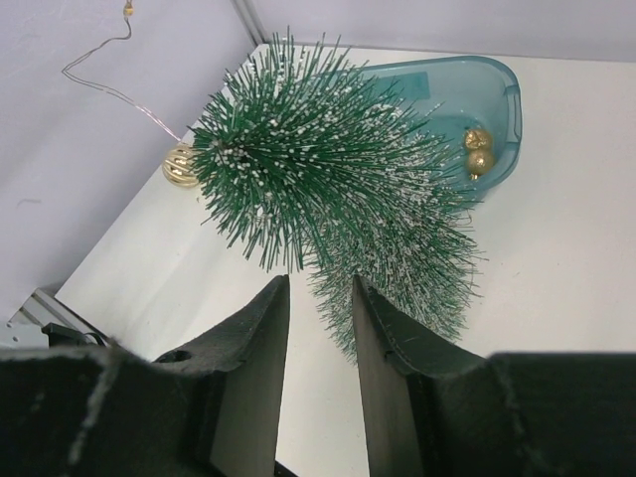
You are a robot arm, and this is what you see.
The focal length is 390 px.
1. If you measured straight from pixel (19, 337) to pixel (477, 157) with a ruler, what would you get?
~586 mm
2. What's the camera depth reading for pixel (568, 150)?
Estimated at 523 mm.
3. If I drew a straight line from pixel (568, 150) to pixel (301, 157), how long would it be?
My estimate is 523 mm.
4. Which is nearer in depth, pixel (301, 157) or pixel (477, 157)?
pixel (301, 157)
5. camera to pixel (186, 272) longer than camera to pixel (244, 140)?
yes
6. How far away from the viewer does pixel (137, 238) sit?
I'd estimate 701 mm.
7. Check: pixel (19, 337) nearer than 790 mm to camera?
yes
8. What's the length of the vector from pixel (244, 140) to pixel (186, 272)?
It comes to 539 mm.
